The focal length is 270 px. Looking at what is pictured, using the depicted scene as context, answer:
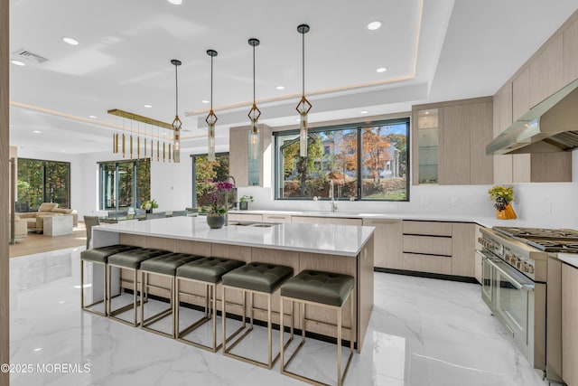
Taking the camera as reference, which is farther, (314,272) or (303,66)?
(303,66)

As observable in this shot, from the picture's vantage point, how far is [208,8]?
2.22 meters

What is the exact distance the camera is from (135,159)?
376 inches

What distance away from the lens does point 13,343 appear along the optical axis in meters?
2.22

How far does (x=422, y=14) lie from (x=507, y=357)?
2.78 meters

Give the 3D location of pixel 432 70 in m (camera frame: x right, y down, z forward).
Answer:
(1.68, -1.44, 3.19)

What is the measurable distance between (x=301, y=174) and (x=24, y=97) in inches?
186

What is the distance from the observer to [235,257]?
2.64 metres

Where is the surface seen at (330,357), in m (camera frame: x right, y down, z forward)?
(0.32, 1.25, 2.07)

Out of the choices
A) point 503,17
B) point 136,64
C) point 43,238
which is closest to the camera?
point 503,17

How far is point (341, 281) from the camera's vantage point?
1903mm

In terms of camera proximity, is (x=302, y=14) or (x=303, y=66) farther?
(x=303, y=66)

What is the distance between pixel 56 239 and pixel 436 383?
357 inches

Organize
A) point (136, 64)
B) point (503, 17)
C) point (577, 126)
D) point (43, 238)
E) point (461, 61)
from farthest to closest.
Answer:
point (43, 238), point (136, 64), point (461, 61), point (503, 17), point (577, 126)

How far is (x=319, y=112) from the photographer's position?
438cm

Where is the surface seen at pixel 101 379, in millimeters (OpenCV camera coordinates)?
(-1255, 1246, 1819)

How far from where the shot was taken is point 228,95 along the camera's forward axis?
423cm

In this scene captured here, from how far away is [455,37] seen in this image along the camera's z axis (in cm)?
228

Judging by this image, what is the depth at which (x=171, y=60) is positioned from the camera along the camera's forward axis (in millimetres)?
3096

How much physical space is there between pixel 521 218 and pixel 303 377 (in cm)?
342

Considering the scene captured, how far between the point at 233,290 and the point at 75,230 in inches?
357

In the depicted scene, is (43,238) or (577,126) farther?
(43,238)

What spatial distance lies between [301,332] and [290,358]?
372mm
